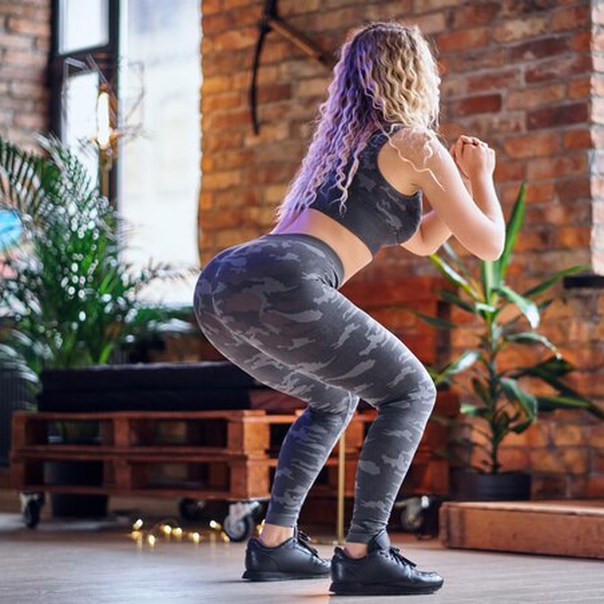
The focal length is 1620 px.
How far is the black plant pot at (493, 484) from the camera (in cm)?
509.4
